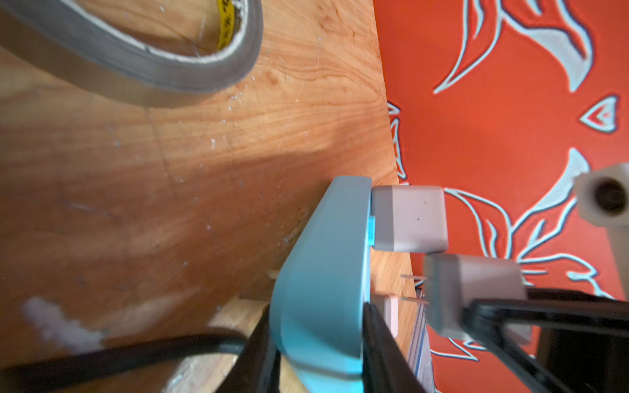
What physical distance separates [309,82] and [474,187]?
38.4cm

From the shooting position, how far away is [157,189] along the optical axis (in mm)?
78

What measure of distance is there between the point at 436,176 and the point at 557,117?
17.9 centimetres

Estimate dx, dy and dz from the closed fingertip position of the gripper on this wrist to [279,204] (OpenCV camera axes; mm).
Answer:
(-22, -43, 34)

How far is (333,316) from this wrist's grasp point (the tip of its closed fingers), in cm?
2.6

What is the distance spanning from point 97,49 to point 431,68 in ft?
1.446

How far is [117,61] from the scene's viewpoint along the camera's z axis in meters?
0.065

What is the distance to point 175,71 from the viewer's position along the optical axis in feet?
0.254

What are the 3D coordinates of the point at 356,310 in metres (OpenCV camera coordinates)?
(0.013, 0.037, 0.073)

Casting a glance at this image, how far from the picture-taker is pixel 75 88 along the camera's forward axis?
0.205 ft

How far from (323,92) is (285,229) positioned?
0.113 metres

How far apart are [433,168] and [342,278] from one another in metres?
0.411

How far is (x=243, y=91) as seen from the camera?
111 mm

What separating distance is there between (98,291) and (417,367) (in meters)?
0.486

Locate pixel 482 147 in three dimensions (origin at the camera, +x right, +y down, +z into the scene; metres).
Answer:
(0.285, -0.071, 0.379)

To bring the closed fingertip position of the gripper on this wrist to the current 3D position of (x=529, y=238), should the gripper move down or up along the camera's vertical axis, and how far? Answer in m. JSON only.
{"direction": "down", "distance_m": 0.027}

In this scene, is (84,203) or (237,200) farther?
(237,200)

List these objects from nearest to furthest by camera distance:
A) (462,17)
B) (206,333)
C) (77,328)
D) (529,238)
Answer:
1. (77,328)
2. (206,333)
3. (462,17)
4. (529,238)

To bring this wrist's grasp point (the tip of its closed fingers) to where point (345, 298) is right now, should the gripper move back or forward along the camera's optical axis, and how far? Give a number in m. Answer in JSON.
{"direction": "back", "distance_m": 0.020}

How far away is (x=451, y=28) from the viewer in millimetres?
350

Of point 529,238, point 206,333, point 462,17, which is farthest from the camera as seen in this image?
point 529,238

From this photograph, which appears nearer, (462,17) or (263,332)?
(263,332)

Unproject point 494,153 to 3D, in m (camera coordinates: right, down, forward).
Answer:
(0.302, -0.060, 0.374)

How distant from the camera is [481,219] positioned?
0.411 meters

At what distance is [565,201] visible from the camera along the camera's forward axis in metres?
0.350

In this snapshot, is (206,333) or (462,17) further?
(462,17)

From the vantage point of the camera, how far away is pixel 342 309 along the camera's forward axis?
0.240ft
